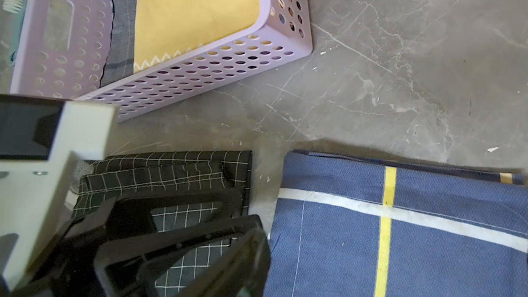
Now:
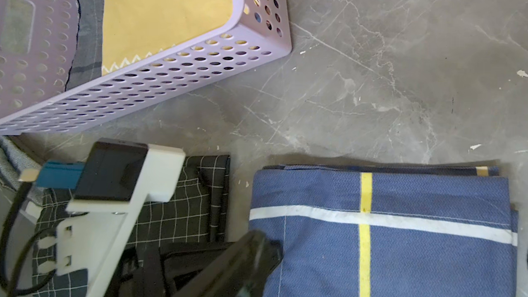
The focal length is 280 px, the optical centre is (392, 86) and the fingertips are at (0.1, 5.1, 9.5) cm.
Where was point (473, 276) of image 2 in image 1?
[492, 281]
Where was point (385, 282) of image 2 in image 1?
[402, 275]
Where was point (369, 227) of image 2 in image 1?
[391, 220]
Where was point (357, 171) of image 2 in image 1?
[381, 164]
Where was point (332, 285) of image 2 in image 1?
[350, 272]
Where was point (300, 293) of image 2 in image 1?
[316, 277]
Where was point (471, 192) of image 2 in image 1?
[495, 198]
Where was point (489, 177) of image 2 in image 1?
[514, 185]
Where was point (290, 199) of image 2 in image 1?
[311, 185]
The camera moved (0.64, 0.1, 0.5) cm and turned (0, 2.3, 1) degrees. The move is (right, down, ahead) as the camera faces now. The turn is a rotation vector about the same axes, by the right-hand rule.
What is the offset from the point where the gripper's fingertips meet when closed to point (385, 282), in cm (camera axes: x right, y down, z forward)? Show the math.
In image 1: (402, 275)
Lens distortion: small
With the camera's turn undone = (402, 275) rotated by (0, -2.3, -1) degrees = (394, 275)
Disparity in x = 394 - 385 = 9 px, too small to triangulate
Depth by eye: about 21.7 cm
Right of the camera: about -0.6 cm
Down from the camera: about 14.2 cm
From the fingertips = (right, down, depth) - fingertips = (-0.6, 14.2, 21.7) - (0.1, 5.1, 9.5) = (-0.7, 9.1, 12.2) cm
Between the fingers? no
